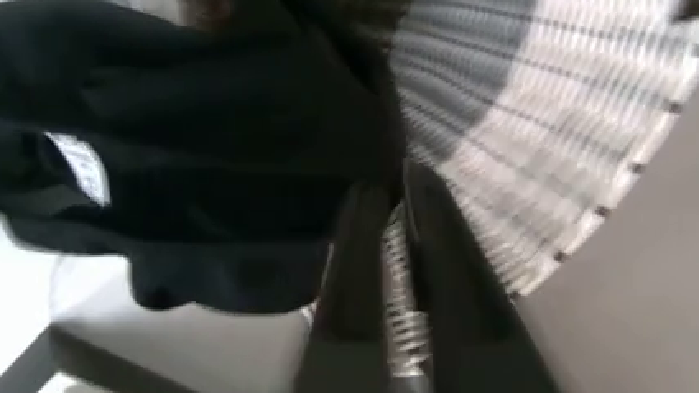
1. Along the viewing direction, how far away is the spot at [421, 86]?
51.3 cm
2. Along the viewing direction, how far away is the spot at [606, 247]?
92.5 cm
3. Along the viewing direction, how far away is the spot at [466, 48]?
48.4 cm
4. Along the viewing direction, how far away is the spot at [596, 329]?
86.9 cm
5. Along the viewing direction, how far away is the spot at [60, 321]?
66.1 cm
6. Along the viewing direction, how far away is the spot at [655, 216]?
90.8 cm
